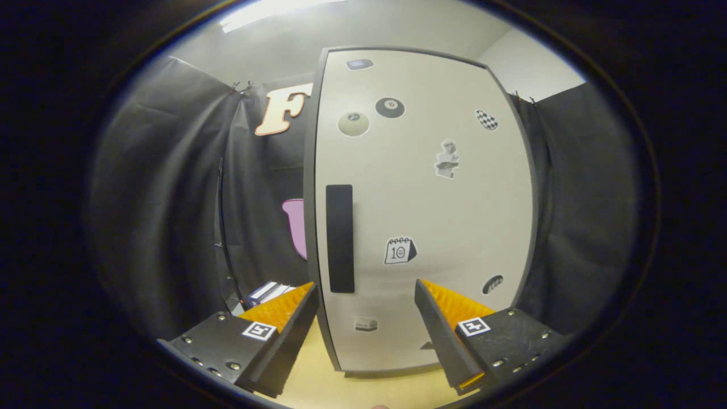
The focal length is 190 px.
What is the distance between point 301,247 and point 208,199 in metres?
0.511

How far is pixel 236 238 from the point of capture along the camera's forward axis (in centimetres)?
66.8

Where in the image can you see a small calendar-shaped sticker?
(400, 250)

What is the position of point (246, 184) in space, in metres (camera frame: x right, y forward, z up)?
(-0.519, 0.666, 0.132)

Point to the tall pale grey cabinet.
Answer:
(431, 216)

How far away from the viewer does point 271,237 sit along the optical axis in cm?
67.2

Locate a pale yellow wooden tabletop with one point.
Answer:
(352,386)

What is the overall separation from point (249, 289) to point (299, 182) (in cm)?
63.2

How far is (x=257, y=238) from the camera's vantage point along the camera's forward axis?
67.5cm

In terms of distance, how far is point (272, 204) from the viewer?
666 millimetres

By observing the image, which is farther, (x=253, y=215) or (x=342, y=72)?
(x=253, y=215)

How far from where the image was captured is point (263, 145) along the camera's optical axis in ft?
2.154

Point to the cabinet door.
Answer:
(454, 204)

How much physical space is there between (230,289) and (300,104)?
3.422 ft

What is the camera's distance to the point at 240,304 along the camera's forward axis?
66.3cm

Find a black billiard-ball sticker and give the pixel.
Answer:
[390,107]

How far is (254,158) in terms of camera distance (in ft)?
2.166

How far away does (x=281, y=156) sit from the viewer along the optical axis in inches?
25.78

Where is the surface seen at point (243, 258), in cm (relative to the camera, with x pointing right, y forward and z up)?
(-55.9, 67.8, -23.9)

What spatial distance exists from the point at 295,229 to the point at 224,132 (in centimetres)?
68.0

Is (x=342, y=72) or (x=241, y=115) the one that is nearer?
(x=342, y=72)
